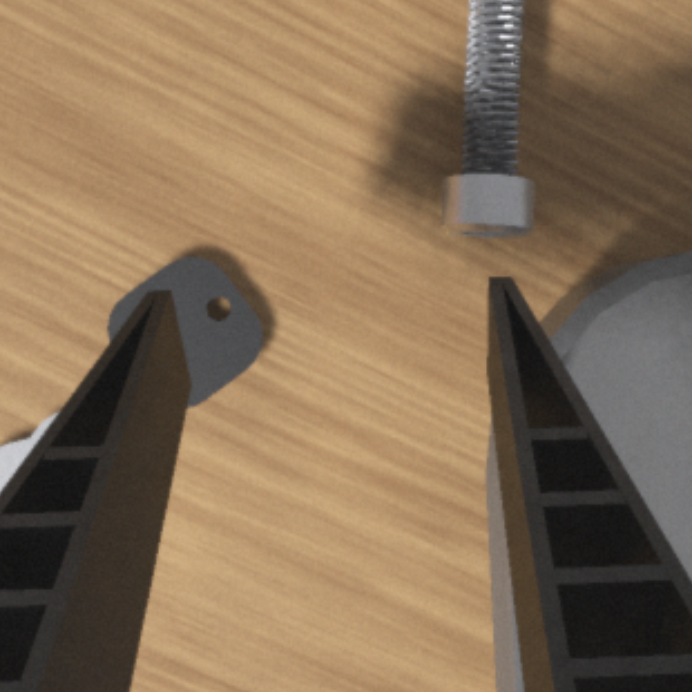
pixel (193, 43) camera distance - 17 centimetres
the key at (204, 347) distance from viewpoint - 17 centimetres
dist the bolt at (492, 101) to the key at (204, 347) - 6 centimetres
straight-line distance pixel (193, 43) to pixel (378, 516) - 9 centimetres
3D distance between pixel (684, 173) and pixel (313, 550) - 9 centimetres
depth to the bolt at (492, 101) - 16 centimetres
